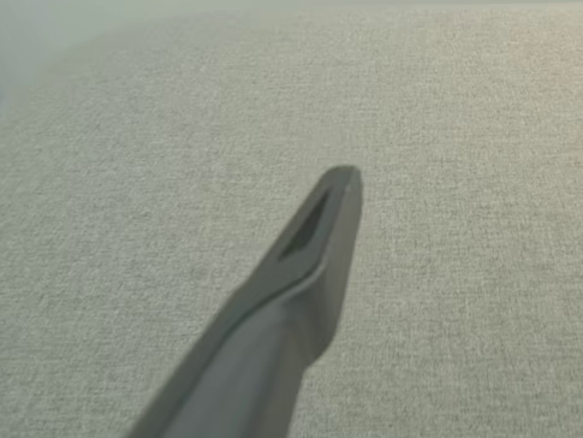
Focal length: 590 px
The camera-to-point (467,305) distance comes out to 238mm.
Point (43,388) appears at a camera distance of 258mm.
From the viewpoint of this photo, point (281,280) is 83mm away.
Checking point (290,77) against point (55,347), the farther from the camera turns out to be point (290,77).
